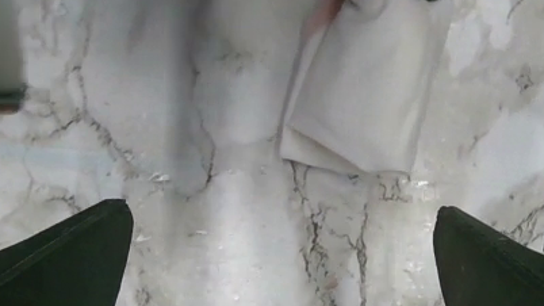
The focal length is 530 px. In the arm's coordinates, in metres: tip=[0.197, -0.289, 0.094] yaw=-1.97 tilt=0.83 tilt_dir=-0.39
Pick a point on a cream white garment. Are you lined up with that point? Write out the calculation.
Cream white garment: at (355, 110)
Going straight down, the gripper lands at: (284, 190)
Gap right in the picture ≈ 0.026 m
Gap up in the picture ≈ 0.033 m
Picture right, in the arm's axes = (cos(yaw), sin(yaw)) = (cos(-1.97), sin(-1.97)) = (-0.389, -0.921)
Picture up, in the arm's axes = (-sin(yaw), cos(yaw)) = (0.921, -0.389)
Move = gap right · picture right + gap up · picture up = 0.026 · (-0.389, -0.921) + 0.033 · (0.921, -0.389) = (0.020, -0.037) m
Target = tip + move = (0.197, -0.289) + (0.020, -0.037) = (0.217, -0.326) m
Distance to move = √(0.020² + (-0.037)²) = 0.042 m
Lined up (within 0.02 m)? 0.042 ≥ 0.02, so no
